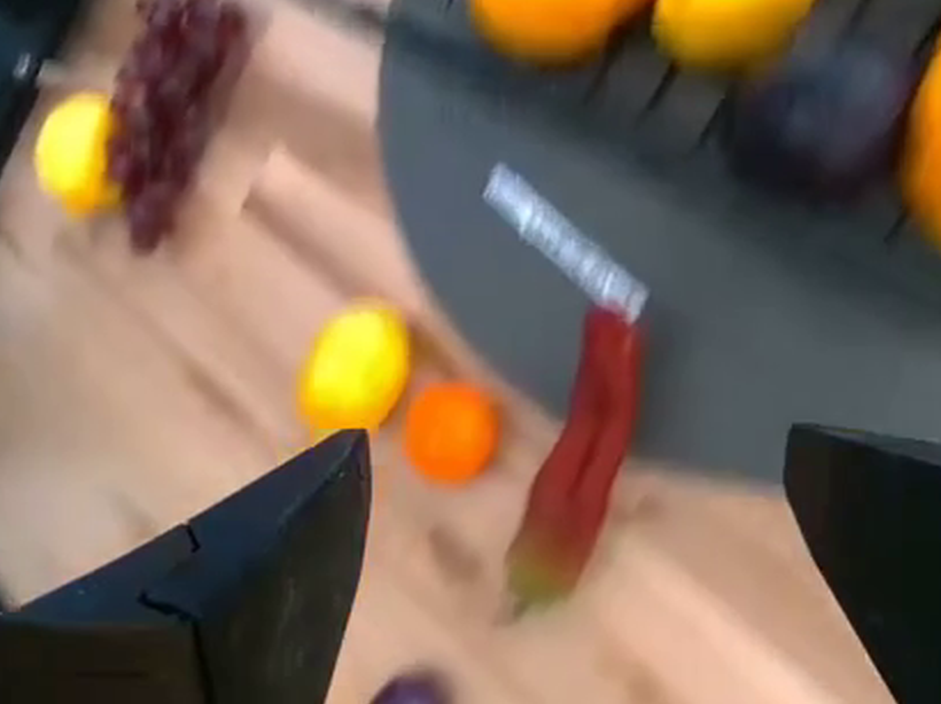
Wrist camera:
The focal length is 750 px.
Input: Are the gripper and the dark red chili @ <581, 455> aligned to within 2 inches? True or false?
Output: false
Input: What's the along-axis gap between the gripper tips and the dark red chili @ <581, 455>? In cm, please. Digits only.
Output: 16.8
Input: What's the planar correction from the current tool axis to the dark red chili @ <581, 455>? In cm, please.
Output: right 1.7, then down 9.8
